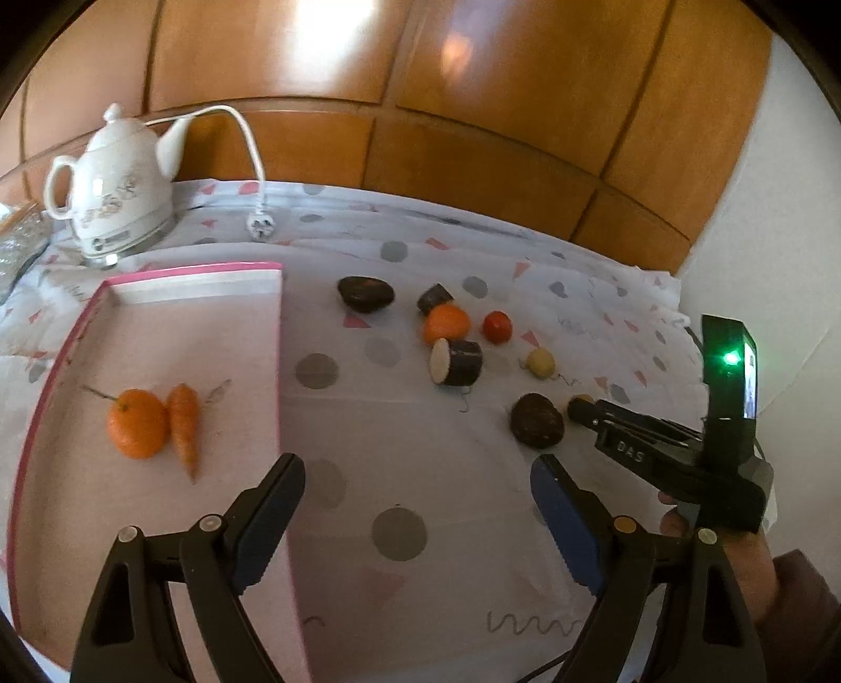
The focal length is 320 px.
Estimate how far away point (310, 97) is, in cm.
30.5
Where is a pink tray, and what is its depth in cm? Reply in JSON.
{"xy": [200, 326], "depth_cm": 21.2}
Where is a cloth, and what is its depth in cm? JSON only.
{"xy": [427, 565], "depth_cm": 14.8}
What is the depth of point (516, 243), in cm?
47.0
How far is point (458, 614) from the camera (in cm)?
13.1
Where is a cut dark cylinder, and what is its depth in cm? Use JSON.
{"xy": [453, 361], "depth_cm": 22.3}
